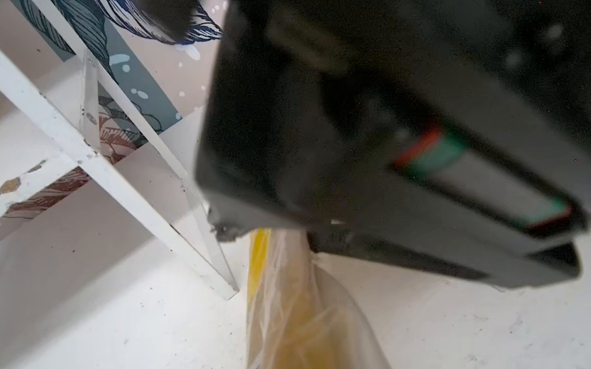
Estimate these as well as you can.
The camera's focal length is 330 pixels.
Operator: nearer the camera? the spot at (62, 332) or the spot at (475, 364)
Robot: The spot at (475, 364).
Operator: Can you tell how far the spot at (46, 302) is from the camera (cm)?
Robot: Its depth is about 37.7cm.
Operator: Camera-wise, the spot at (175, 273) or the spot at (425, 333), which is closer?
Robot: That's the spot at (425, 333).
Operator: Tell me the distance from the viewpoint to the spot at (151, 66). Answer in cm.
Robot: 54.2cm, roughly.
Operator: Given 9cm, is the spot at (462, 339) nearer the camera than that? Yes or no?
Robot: no
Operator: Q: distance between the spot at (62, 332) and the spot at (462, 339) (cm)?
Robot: The distance is about 36.2cm.
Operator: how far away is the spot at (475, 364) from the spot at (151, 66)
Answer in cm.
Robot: approx 55.5cm
